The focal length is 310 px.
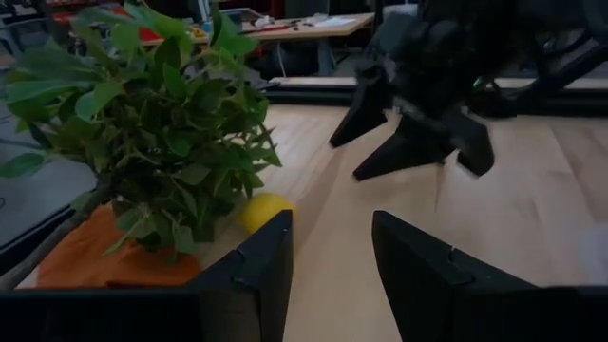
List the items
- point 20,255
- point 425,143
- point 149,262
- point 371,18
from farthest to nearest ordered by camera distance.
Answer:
point 371,18 → point 20,255 → point 425,143 → point 149,262

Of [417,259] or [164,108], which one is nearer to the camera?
[417,259]

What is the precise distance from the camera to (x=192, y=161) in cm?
24.8

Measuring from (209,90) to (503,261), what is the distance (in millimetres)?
273

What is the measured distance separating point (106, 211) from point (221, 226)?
138 mm

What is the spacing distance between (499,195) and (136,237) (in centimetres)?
35.5

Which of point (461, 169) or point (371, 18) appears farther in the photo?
point (371, 18)

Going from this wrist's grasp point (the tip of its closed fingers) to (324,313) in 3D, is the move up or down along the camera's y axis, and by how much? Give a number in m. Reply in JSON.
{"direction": "down", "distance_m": 0.086}

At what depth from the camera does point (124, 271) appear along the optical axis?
0.700ft

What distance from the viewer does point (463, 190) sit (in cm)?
33.9

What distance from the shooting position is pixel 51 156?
9.39 inches

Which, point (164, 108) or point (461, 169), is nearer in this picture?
point (164, 108)

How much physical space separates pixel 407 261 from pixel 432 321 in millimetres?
15

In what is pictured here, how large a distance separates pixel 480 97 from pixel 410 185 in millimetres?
256

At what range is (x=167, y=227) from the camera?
0.872ft

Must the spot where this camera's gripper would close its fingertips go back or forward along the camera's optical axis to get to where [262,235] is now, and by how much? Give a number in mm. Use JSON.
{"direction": "back", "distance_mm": 25}

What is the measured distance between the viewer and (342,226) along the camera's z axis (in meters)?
0.310

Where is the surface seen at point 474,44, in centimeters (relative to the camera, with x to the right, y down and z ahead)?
(13.3, -10.2, 24.0)

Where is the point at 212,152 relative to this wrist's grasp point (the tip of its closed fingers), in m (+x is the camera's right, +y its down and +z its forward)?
(-0.084, -0.036, 0.132)

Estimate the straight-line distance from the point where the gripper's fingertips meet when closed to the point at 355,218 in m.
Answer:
0.216

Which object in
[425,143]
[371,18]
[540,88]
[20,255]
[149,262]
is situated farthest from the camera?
[371,18]

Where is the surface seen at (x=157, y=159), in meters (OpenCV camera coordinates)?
(-0.108, -0.011, 0.221)

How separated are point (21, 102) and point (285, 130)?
0.348 metres

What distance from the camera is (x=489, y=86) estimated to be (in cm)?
50.7

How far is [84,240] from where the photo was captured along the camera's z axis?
32.1cm

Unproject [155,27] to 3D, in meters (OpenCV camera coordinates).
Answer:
(-0.112, -0.108, 0.226)

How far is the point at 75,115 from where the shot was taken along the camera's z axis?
209 millimetres
